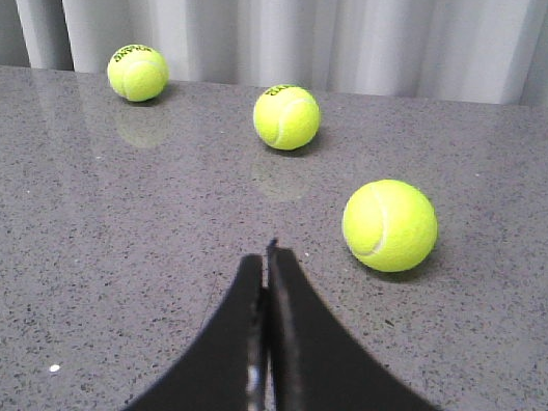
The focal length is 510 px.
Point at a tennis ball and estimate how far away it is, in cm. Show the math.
Pixel: (390, 223)
Edges: (343, 225), (437, 225)
Size in the image = 437 - 343 = 94 px
Actual size ≈ 6.6 cm
Depth = focal length * actual size / size in the image = 510 * 6.6 / 94 = 35.8 cm
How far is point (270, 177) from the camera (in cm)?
48.6
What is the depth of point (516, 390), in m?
0.303
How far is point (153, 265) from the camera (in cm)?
38.5
